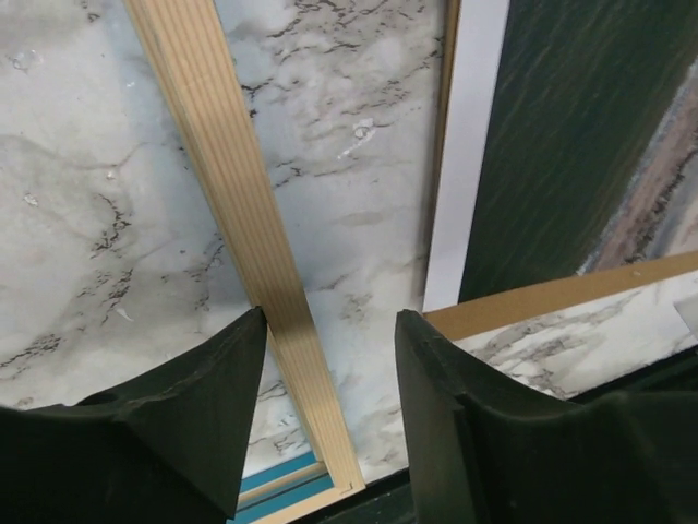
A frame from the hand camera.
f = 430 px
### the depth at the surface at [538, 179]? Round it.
~17 cm

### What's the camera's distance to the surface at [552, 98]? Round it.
~15 cm

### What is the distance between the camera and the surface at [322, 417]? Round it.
~18 cm

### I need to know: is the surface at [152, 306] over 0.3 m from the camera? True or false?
False

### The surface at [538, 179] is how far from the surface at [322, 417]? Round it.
~13 cm

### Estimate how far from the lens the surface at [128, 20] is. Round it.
~10 cm

